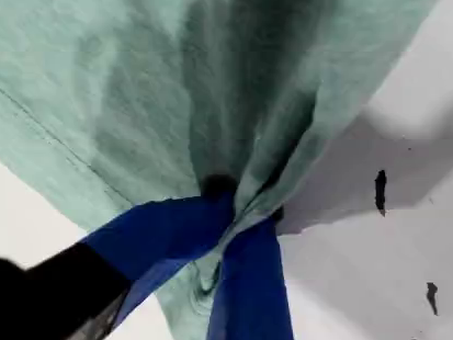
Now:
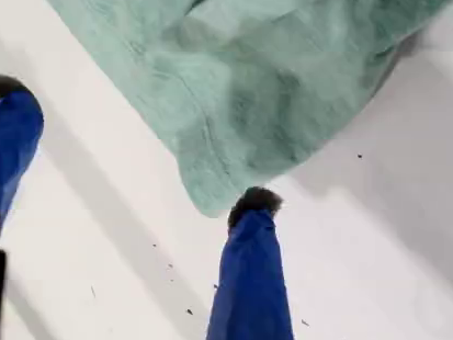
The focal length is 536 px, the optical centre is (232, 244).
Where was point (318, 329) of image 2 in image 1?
out of view
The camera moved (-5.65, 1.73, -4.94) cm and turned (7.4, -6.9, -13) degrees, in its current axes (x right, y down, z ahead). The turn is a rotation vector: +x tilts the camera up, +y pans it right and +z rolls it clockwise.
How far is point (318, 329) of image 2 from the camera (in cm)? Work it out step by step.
In image 1: out of view, so can't triangulate
Depth ≈ 24.2 cm
